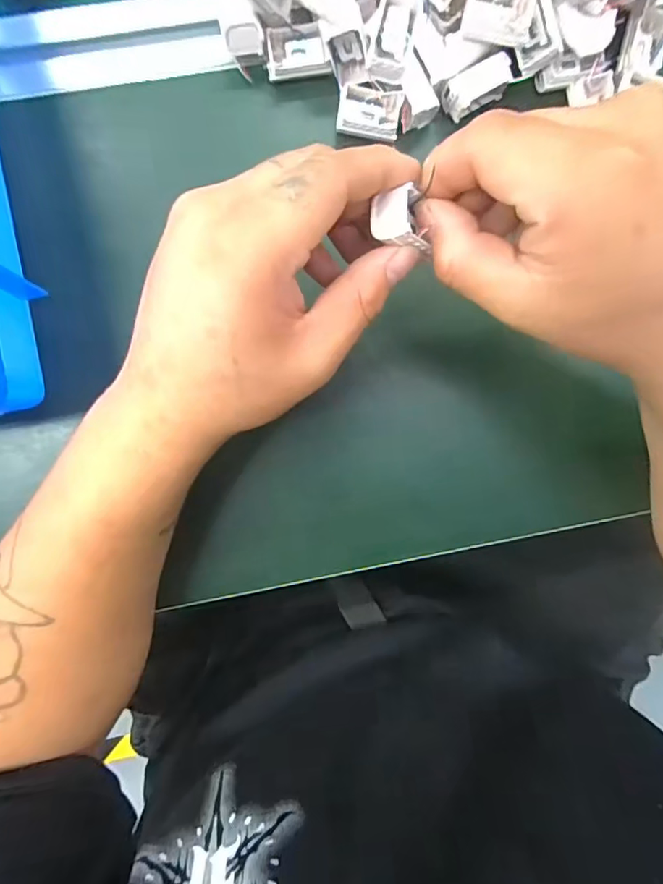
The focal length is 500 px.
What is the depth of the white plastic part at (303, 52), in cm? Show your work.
Opposite edges: (266, 66), (330, 58)
Physical size ≈ 3.5 cm
Size in pixels = √((330 − 266)² + (66 − 58)²) = 64 px
Distance from the camera = focal length × physical size ÷ size in pixels = 500 × 3.5 ÷ 64 = 27.3 cm
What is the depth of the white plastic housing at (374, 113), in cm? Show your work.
Opposite edges: (337, 108), (399, 117)
Physical size ≈ 3.4 cm
Size in pixels = √((399 − 337)² + (117 − 108)²) = 63 px
Distance from the camera = focal length × physical size ÷ size in pixels = 500 × 3.4 ÷ 63 = 27.0 cm
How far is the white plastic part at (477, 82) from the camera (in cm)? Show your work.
Opposite edges: (442, 106), (511, 69)
Physical size ≈ 4.4 cm
Size in pixels = √((511 − 442)² + (106 − 69)²) = 78 px
Distance from the camera = focal length × physical size ÷ size in pixels = 500 × 4.4 ÷ 78 = 28.2 cm
